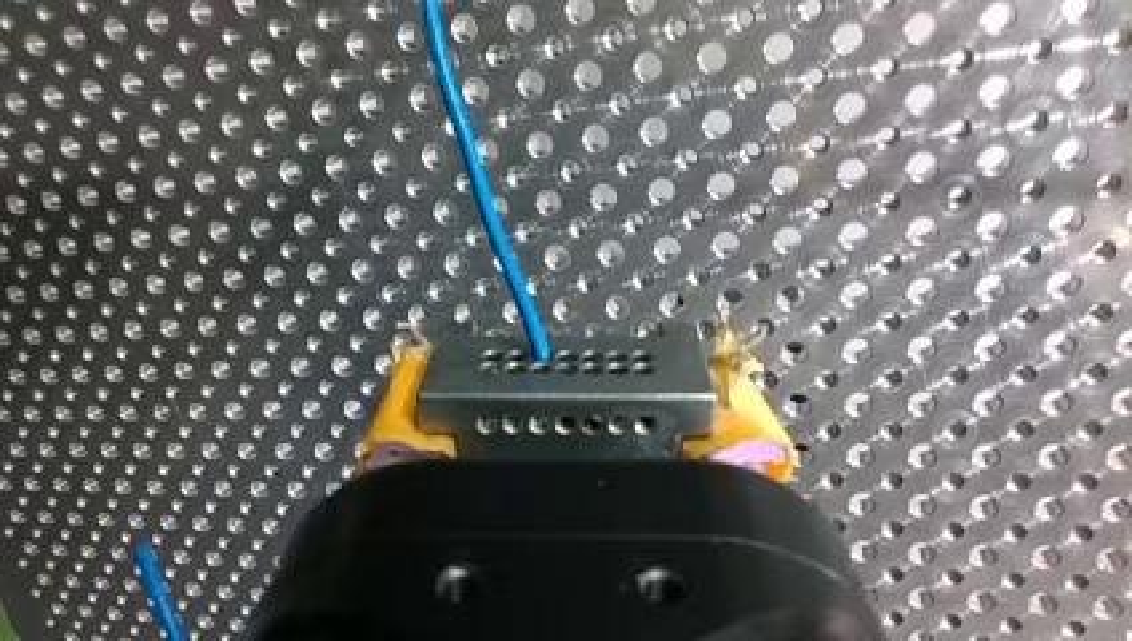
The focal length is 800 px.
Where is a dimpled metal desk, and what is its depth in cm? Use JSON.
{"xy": [866, 201], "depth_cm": 25.5}
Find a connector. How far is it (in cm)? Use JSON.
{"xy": [561, 407], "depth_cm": 12.3}
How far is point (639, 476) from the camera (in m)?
0.089
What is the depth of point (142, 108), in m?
0.314
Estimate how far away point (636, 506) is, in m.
0.085
